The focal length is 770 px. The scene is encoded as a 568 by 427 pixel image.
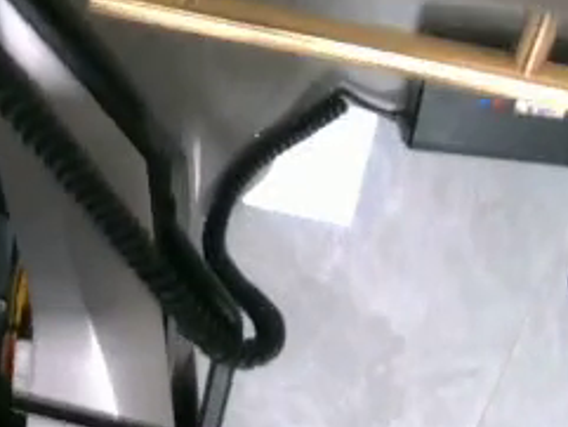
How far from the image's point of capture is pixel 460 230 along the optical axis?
2.510ft

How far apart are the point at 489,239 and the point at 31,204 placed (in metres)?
0.474

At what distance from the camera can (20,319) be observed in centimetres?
49.7

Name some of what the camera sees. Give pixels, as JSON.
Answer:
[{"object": "gold bar handle", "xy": [354, 43]}]

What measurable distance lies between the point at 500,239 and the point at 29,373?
47.3cm

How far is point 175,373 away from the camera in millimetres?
542

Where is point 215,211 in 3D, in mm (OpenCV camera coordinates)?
(-68, -1, 749)

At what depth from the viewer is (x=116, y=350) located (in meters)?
0.513

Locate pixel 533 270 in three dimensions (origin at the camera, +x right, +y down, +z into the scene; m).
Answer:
(0.249, 0.059, 0.789)

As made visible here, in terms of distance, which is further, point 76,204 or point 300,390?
point 300,390

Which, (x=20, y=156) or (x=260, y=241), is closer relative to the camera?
(x=20, y=156)

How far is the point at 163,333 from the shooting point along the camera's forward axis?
51.6 cm

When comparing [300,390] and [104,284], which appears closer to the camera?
[104,284]

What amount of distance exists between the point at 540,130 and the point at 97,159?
420mm

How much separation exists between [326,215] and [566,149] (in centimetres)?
22.3

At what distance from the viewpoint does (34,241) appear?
467mm

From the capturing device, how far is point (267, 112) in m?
0.702

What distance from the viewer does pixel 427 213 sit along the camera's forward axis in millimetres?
756
